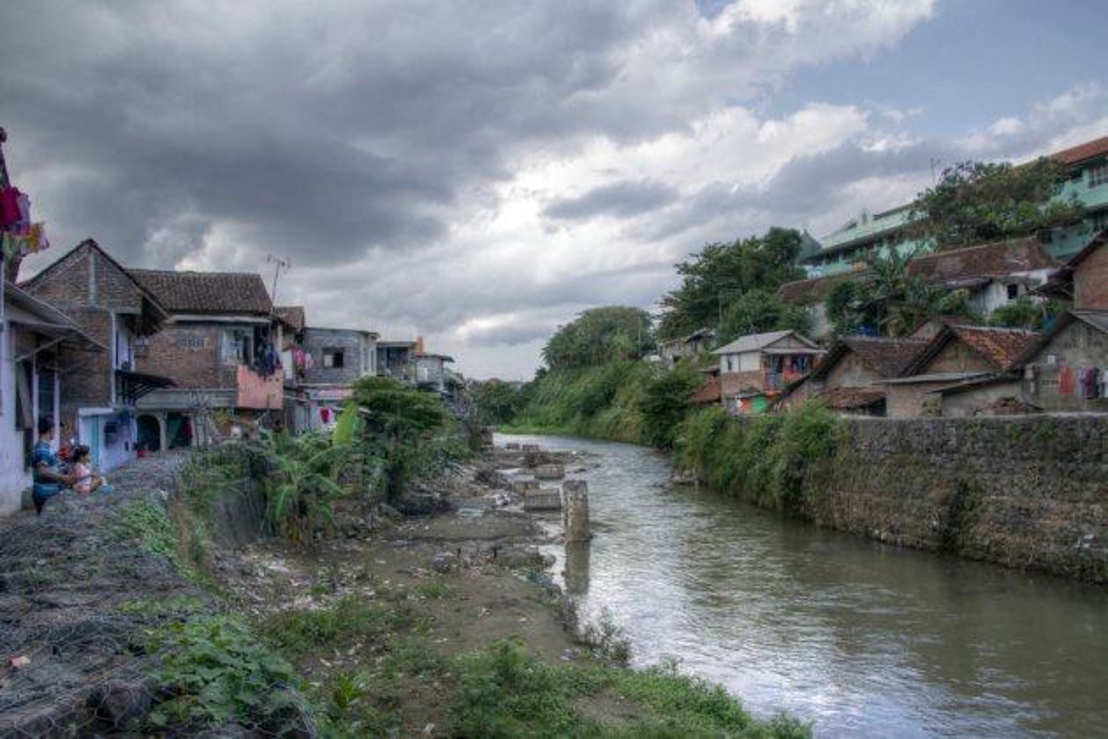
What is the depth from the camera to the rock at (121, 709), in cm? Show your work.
Edges: (88, 703), (152, 703)
Real size across the line of sight ≈ 31.5 cm
Size in the image = 152 − 88 = 64 px
Focal length ≈ 790 px
Depth = focal length × real size / size in the image = 790 × 31.5 / 64 = 388.8 cm
